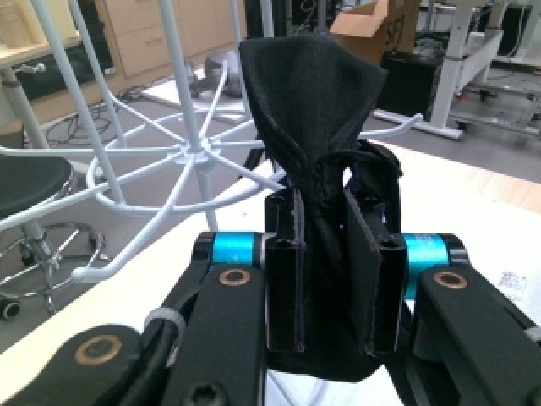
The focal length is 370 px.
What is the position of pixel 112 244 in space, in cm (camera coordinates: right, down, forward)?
(-59.0, 15.5, 139.7)

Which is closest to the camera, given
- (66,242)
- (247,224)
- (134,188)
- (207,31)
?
(247,224)

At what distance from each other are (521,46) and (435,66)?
1649 mm

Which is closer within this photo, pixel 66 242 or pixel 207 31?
pixel 66 242

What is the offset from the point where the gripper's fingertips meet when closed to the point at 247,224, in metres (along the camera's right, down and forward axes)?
(-0.041, 0.018, 0.334)

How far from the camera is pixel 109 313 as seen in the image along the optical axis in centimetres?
37.9

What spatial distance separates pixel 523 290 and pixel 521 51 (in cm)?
331.8

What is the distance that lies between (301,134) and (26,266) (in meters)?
1.446

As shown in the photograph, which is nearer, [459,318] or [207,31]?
[459,318]

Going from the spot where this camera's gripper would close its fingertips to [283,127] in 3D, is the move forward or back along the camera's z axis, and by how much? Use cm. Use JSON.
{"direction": "back", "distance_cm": 2.2}

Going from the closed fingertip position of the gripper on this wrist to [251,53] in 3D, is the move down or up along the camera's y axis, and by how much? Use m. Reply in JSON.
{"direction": "up", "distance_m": 0.046}

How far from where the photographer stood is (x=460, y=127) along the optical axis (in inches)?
77.20

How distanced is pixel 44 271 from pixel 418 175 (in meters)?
1.142

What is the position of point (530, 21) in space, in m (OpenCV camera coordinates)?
(2.010, -1.408, 2.734)

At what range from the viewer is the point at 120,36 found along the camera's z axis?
8.020 feet

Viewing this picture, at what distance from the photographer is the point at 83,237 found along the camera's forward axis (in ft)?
4.396

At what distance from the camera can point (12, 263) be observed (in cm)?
125.9

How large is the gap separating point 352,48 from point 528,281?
6.285 ft

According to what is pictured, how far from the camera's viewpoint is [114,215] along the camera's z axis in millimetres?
1544

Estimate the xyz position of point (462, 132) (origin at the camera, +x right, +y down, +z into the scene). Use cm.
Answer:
(101.8, -37.2, 189.7)

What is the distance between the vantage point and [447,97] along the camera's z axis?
1.827 meters

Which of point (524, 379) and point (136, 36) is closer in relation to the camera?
point (524, 379)

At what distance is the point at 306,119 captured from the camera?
0.090 metres

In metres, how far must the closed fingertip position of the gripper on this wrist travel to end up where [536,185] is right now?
0.549

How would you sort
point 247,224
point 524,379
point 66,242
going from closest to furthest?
point 524,379 → point 247,224 → point 66,242

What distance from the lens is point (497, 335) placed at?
5.3 centimetres

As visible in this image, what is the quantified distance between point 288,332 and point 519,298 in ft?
1.170
